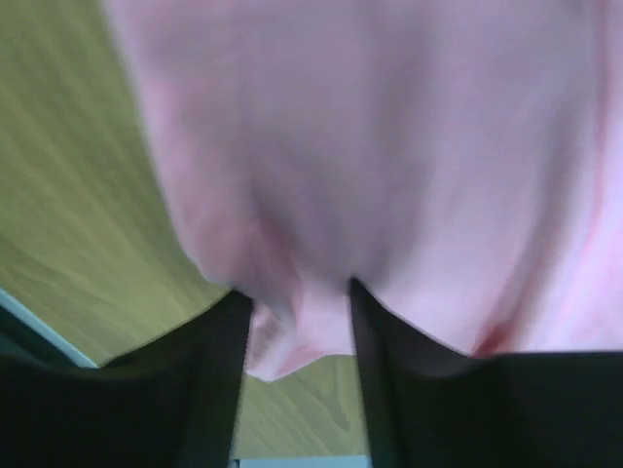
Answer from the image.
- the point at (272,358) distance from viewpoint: 16.9 cm.
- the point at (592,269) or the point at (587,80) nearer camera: The point at (587,80).
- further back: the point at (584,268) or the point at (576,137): The point at (584,268).
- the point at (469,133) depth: 9.8 cm.
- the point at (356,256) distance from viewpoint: 13.3 cm.
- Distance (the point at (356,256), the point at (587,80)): 7.9 cm.
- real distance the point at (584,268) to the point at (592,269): 0.4 cm.
